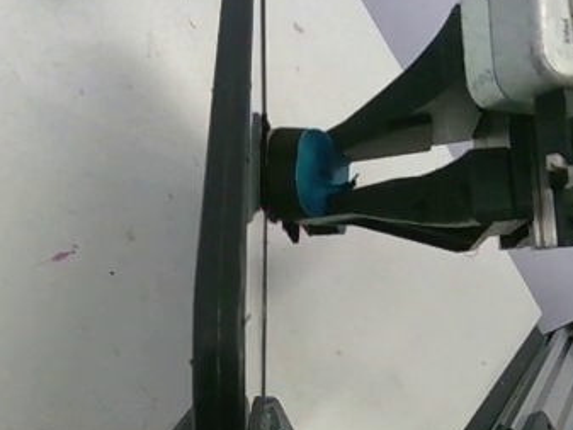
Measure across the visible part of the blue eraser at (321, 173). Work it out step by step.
True size ≈ 3.3 cm
Edge pixels: (318, 130), (325, 213)
Apparent size = √((325 − 318)² + (213 − 130)²) = 83 px
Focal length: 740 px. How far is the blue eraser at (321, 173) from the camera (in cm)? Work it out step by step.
Depth = focal length × true size / apparent size = 740 × 3.3 / 83 = 29.4 cm
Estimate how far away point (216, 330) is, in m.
0.081
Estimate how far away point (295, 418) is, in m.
0.366
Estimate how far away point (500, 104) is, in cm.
18.2
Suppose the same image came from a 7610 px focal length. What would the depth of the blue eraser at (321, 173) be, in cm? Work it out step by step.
Depth = focal length × true size / apparent size = 7610 × 3.3 / 83 = 302.6 cm
